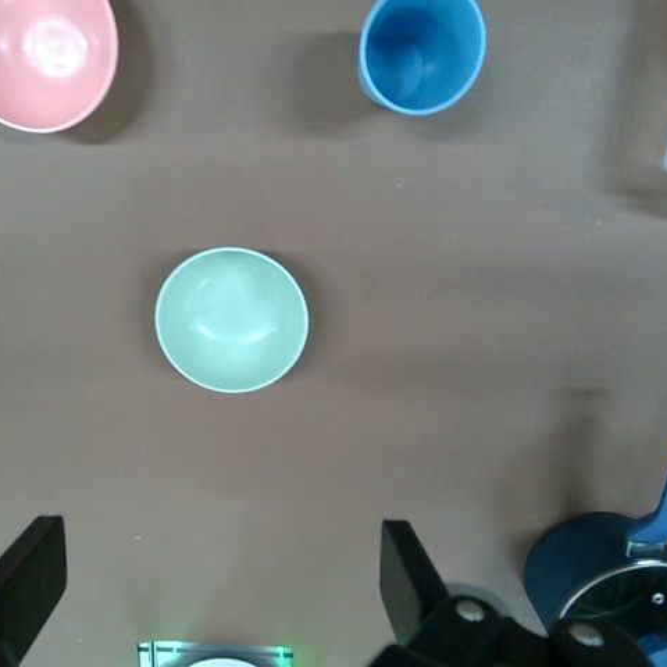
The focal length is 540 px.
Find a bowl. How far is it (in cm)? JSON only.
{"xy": [229, 309], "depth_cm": 52.0}
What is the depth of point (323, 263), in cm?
51.3
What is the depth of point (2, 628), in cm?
11.4
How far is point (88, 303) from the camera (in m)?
0.530
